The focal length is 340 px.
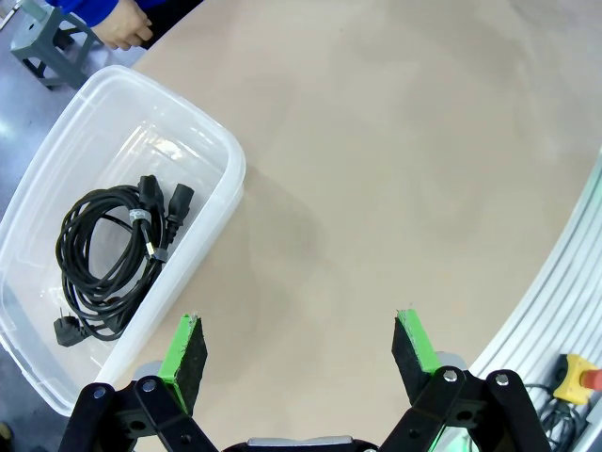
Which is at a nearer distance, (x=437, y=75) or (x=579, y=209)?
(x=437, y=75)

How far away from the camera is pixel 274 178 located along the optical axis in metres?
0.381

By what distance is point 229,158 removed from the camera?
0.271 meters

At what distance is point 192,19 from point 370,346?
50.0 cm

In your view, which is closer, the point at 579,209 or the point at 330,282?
the point at 330,282

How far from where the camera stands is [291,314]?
0.365m

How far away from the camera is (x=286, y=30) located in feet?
1.320

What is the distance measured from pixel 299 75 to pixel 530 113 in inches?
12.53

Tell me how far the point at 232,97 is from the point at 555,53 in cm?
50.9

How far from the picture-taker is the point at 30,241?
1.059 ft

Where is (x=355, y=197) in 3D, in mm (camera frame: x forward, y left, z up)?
(374, -62, 39)

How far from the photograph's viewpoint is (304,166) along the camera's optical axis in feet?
1.249

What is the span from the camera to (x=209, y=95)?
0.398 metres

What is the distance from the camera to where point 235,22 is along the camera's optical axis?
0.409 m

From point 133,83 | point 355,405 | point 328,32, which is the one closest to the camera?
point 133,83

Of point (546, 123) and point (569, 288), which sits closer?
point (546, 123)

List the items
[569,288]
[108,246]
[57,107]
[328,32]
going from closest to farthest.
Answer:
1. [108,246]
2. [328,32]
3. [569,288]
4. [57,107]

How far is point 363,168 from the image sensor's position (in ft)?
1.236

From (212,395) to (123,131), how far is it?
33.4 centimetres

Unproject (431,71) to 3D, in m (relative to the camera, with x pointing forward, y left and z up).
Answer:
(0.385, -0.171, 0.209)

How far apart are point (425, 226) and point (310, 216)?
0.130 meters

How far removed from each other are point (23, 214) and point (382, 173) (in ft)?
1.365

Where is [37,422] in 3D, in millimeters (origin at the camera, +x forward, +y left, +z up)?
(1237, 1426, -1029)
